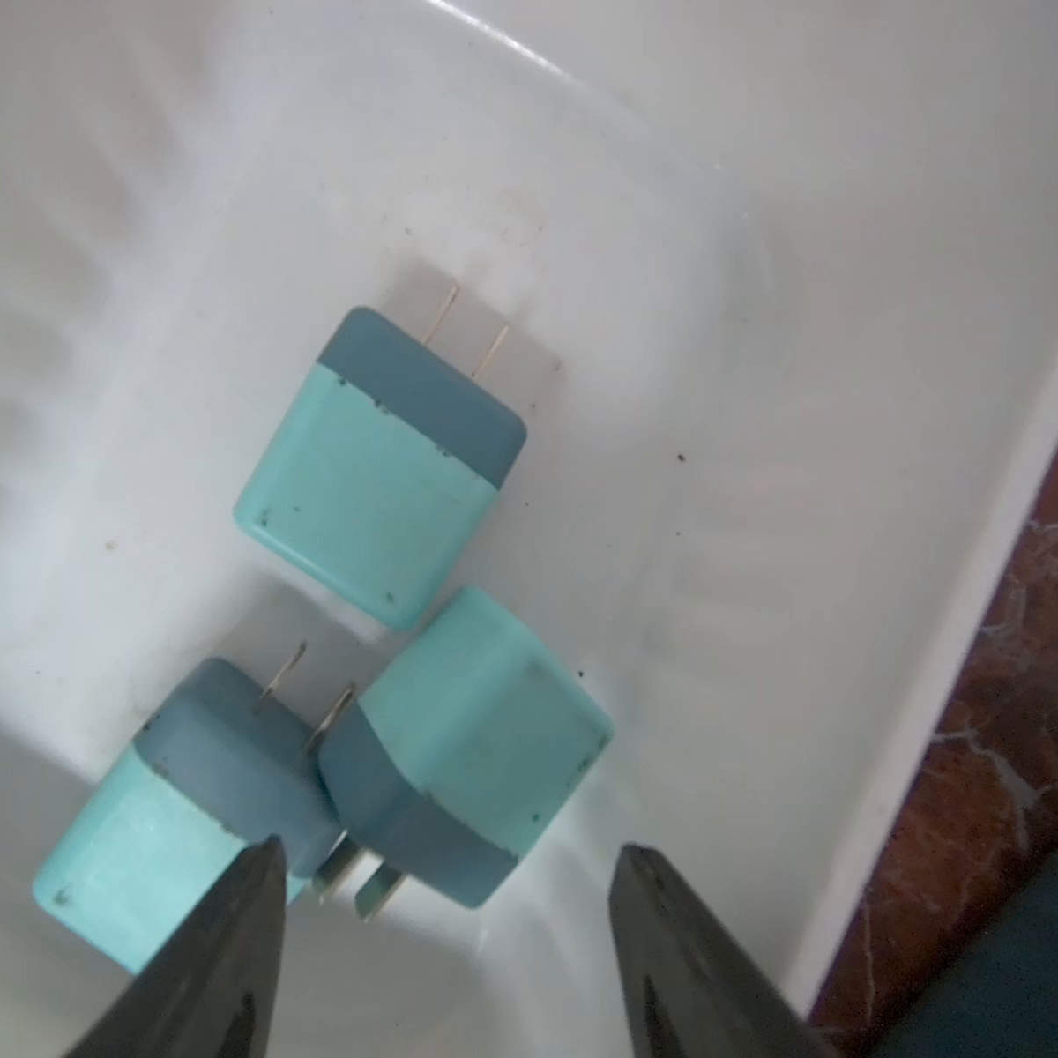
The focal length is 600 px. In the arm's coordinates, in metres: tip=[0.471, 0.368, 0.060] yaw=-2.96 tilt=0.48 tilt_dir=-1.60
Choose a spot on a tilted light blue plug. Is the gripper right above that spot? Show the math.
Tilted light blue plug: at (475, 732)
Where the gripper would land: (437, 817)
Offset right in the image ≈ 0.008 m
Offset up in the image ≈ 0.015 m
Image right, in the arm's axes = (cos(yaw), sin(yaw)) = (cos(-2.96), sin(-2.96)) = (-0.984, -0.181)
Image up, in the arm's axes = (-sin(yaw), cos(yaw)) = (0.181, -0.984)
Move = offset right · image right + offset up · image up = 0.008 · (-0.984, -0.181) + 0.015 · (0.181, -0.984) = (-0.005, -0.016) m
Goal = tip + move = (0.471, 0.368) + (-0.005, -0.016) = (0.466, 0.352) m
Length of the move = √((-0.005)² + (-0.016)²) = 0.017 m
Lined up (within 0.02 m)? 0.017 < 0.02, so yes
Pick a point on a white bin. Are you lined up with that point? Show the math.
White bin: at (946, 303)
Where the gripper would land: (437, 817)
Offset right in the image ≈ 0.085 m
Offset up in the image ≈ 0.088 m
Image right, in the arm's axes = (cos(yaw), sin(yaw)) = (cos(-2.96), sin(-2.96)) = (-0.984, -0.181)
Image up, in the arm's axes = (-sin(yaw), cos(yaw)) = (0.181, -0.984)
Move = offset right · image right + offset up · image up = 0.085 · (-0.984, -0.181) + 0.088 · (0.181, -0.984) = (-0.068, -0.102) m
Goal = tip + move = (0.471, 0.368) + (-0.068, -0.102) = (0.403, 0.266) m
Length of the move = √((-0.068)² + (-0.102)²) = 0.123 m
Lined up (within 0.02 m)? 0.123 ≥ 0.02, so no
